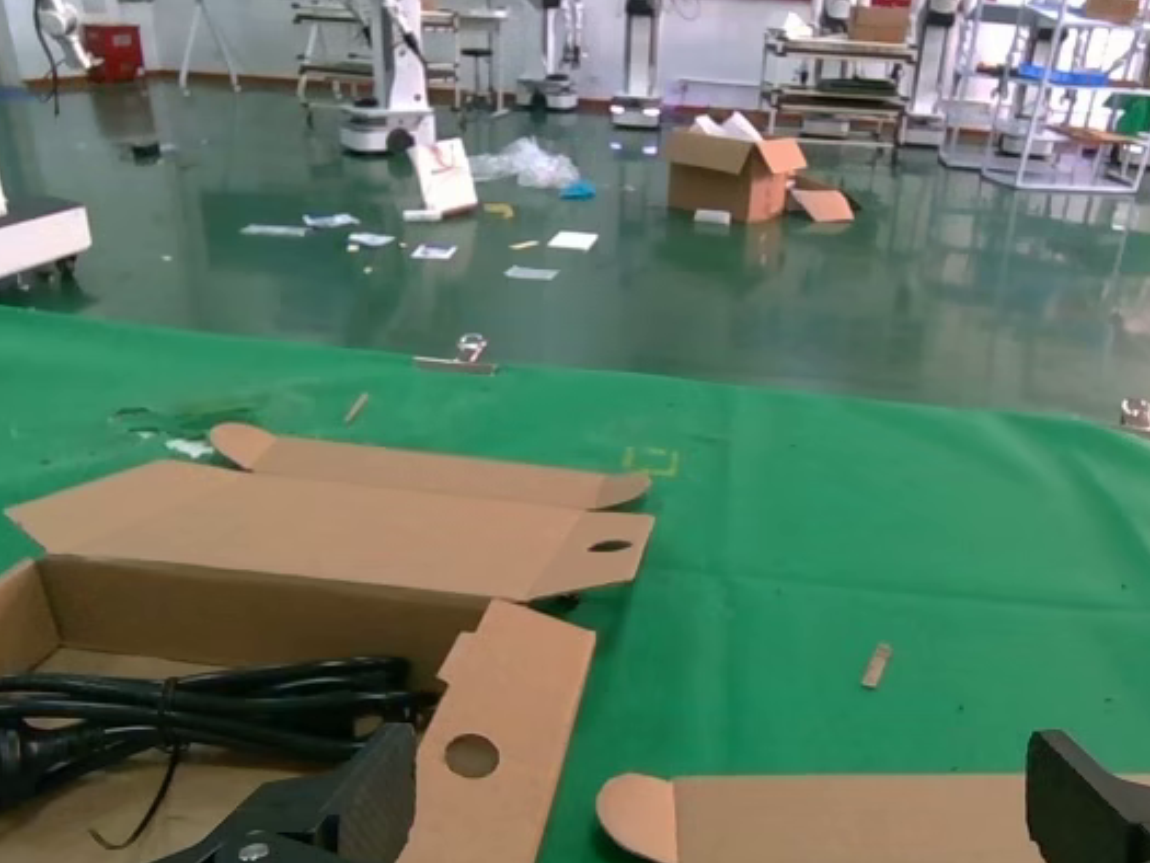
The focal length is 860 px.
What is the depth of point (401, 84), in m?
4.683
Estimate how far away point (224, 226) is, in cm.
355.4
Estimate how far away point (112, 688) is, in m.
0.347
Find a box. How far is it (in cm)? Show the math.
Location: (737, 178)
Opposite edges: (671, 173), (784, 181)
Apparent size = √((784 − 671)² + (181 − 173)²) = 113 px
True size ≈ 54.1 cm
Distance = focal length × true size ÷ apparent size = 860 × 54.1 ÷ 113 = 411.7 cm
